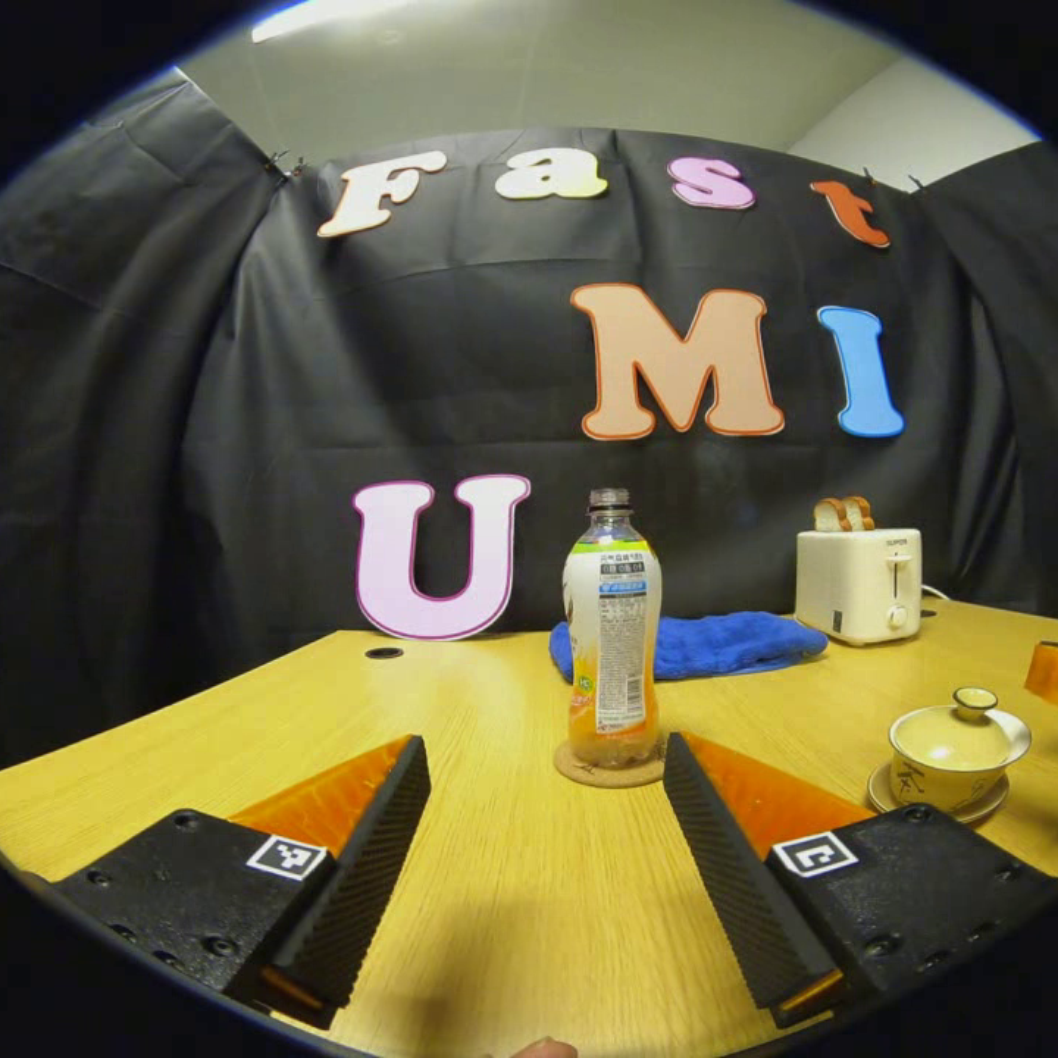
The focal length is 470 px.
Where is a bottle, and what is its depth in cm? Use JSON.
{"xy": [610, 585], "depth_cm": 26.1}
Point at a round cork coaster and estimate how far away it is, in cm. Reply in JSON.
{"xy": [597, 776], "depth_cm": 27.1}
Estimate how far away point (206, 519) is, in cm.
67.6
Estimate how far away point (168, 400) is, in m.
0.605
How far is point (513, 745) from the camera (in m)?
0.334
